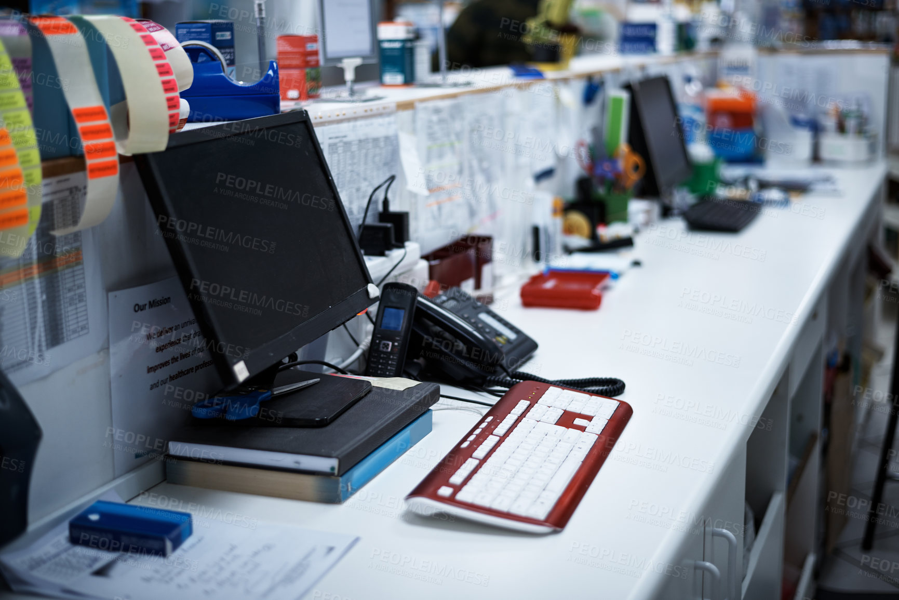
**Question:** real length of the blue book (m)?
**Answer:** 0.30 m

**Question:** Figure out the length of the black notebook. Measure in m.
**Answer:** 0.31 m

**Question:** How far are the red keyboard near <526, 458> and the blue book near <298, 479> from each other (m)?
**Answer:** 0.26 m

